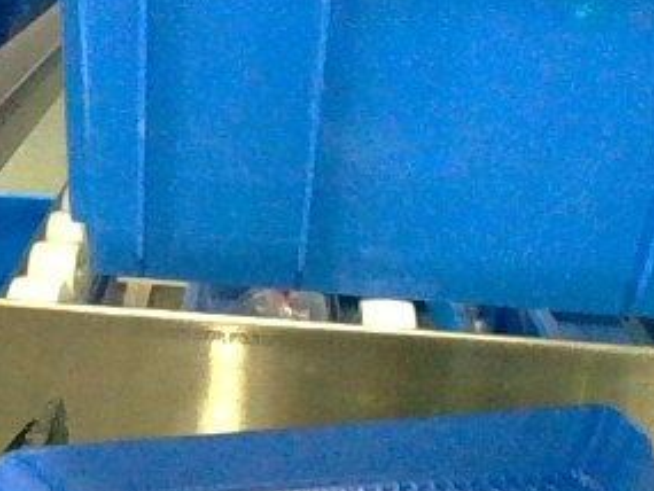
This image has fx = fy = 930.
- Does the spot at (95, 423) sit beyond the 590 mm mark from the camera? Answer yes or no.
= no
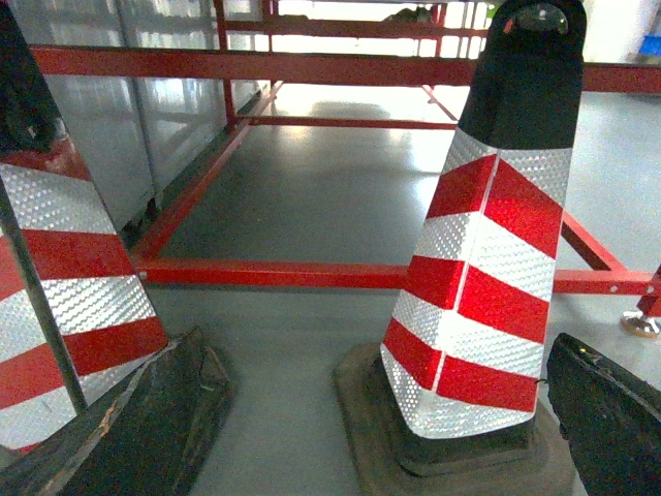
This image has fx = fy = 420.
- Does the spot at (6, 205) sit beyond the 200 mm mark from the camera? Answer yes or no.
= yes
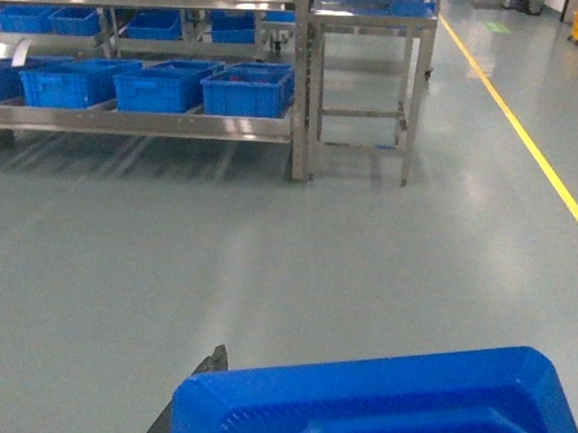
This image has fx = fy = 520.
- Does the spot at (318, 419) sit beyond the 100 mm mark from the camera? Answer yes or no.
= no
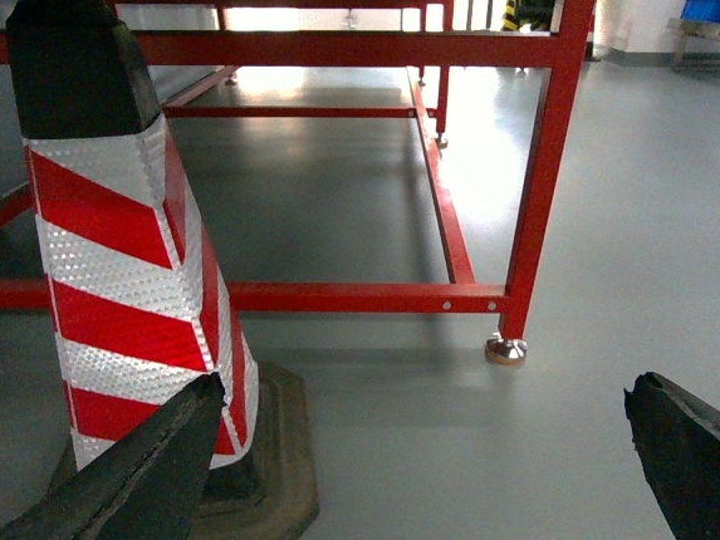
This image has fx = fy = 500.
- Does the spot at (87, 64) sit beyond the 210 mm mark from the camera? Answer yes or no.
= yes
